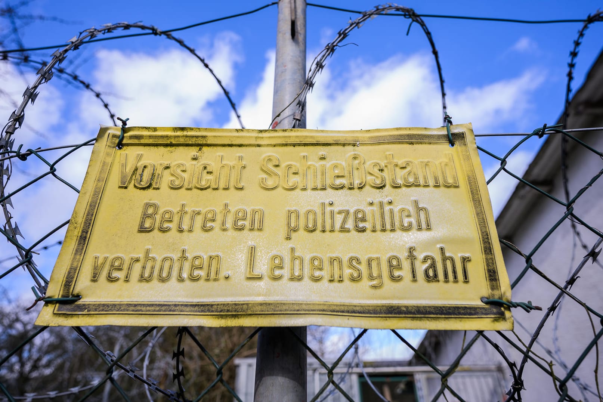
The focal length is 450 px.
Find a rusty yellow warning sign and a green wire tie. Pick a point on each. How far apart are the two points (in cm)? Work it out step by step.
Rusty yellow warning sign: at (282, 232), depth: about 41.4 cm
Green wire tie: at (511, 303), depth: about 37.7 cm
Offset in the image plane: about 20.3 cm
Depth offset = 41.4 - 37.7 = 3.7 cm
Distance = sqrt(offset in the image plane^2 + depth offset^2) = sqrt(20.3^2 + 3.7^2) = 20.6 cm
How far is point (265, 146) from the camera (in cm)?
46.4
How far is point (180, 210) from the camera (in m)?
0.43
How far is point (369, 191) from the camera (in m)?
0.44
